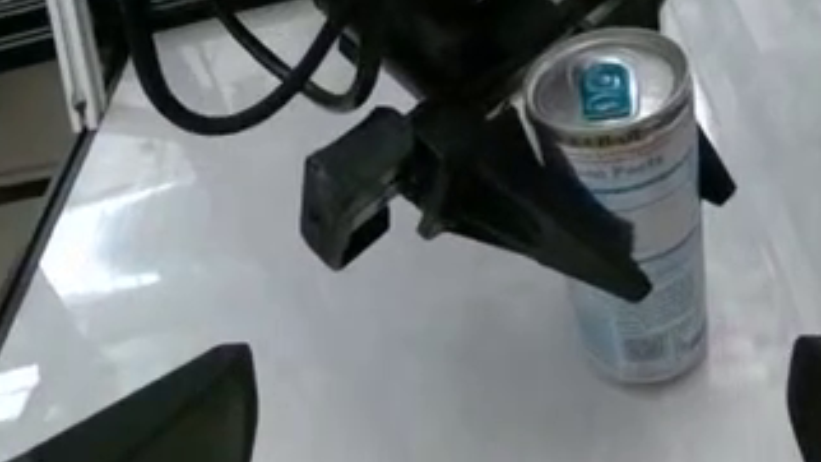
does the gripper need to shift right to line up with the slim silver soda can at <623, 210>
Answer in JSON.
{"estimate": true}
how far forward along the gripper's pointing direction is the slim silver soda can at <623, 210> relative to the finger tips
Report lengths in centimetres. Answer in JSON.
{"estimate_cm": 15.3}
